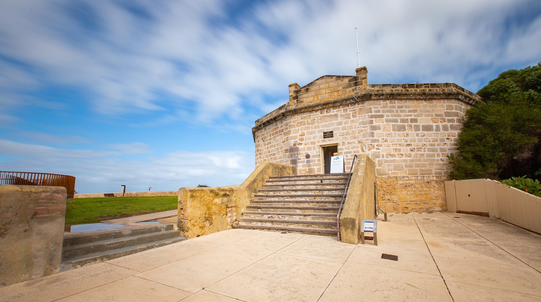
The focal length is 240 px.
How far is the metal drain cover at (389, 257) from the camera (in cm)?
427.3
